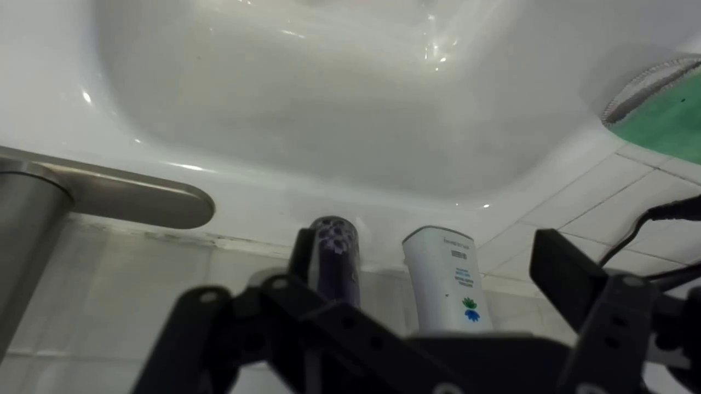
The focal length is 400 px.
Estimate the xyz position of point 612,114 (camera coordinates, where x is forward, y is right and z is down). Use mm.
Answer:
(293, 189, -61)

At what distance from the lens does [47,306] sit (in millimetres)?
331

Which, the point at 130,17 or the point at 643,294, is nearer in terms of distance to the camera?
the point at 643,294

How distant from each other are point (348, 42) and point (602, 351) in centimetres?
21.8

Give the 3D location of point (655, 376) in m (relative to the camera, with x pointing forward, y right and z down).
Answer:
(0.519, 0.392, 0.231)

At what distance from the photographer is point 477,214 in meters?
0.396

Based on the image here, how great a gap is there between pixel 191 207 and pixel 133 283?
9.0 centimetres

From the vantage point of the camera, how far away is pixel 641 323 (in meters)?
0.091

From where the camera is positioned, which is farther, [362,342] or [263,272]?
[263,272]

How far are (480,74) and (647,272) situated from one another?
43.6 cm

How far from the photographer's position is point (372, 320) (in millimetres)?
93

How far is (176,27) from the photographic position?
0.785 feet

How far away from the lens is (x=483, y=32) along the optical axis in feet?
0.808

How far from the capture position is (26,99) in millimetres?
272

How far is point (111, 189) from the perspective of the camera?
32.9cm

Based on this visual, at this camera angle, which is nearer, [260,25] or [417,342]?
[417,342]

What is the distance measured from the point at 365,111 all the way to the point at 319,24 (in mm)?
72

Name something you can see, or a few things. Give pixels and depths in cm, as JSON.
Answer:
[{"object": "purple bottle", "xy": [335, 257], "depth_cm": 35.8}]
